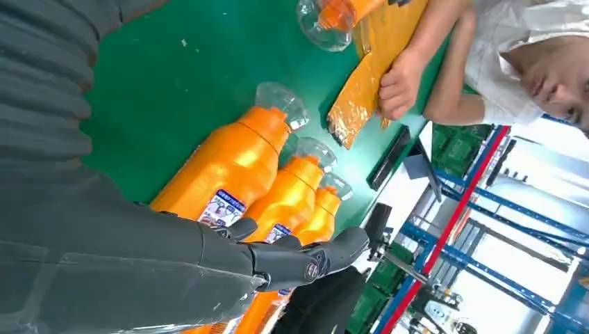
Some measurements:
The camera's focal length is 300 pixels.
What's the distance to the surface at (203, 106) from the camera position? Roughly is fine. Somewhere near 28 cm.
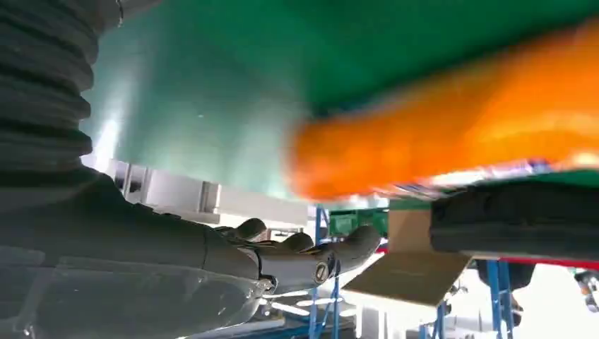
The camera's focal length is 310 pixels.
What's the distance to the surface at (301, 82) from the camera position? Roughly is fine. Somewhere near 22 cm.
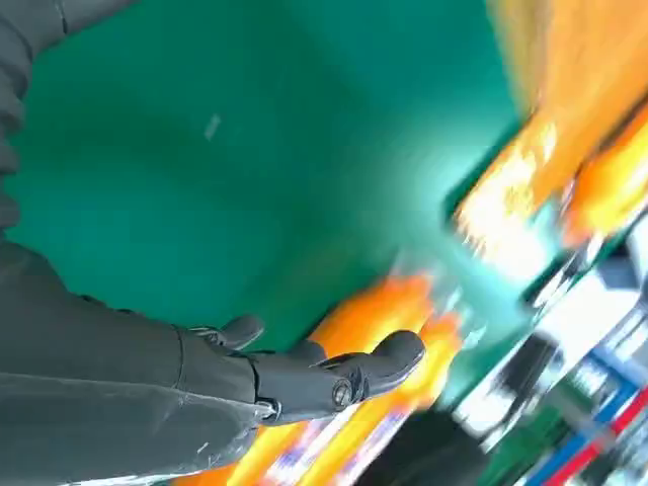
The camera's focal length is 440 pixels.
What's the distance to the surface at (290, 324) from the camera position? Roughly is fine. Somewhere near 35 cm.
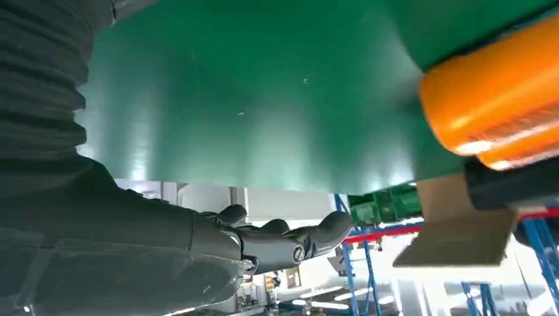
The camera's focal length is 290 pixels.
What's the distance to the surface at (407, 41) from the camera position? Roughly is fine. Somewhere near 21 cm.
